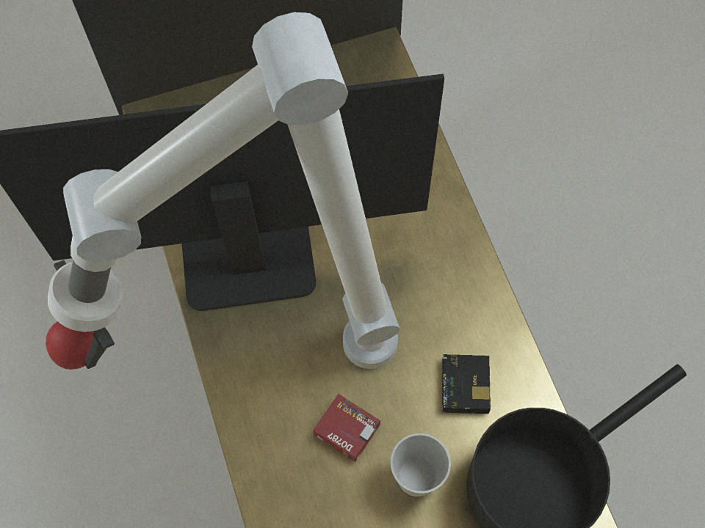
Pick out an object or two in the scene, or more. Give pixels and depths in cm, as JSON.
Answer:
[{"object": "monitor", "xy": [234, 188], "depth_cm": 145.1}]

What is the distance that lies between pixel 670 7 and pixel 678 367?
1.77 meters

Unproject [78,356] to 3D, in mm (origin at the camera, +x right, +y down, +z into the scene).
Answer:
(-344, 117, 1251)

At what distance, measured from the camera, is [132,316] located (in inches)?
100.41

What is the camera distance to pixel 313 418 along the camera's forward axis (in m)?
1.60

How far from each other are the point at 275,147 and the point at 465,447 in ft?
1.87

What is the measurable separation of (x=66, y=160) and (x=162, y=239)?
285mm

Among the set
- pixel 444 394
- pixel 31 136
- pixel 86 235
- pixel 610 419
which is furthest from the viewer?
pixel 444 394

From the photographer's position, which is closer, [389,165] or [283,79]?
[283,79]

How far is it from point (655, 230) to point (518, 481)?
128.9cm

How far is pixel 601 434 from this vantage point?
146.7cm

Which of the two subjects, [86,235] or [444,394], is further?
[444,394]

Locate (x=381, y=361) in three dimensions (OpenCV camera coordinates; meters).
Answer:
(0.047, 0.158, 1.605)

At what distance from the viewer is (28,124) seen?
278.6 cm

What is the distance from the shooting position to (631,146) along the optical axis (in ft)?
9.00

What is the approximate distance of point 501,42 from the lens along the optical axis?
288.6cm

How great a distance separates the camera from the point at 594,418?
2.43m

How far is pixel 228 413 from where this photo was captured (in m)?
1.60
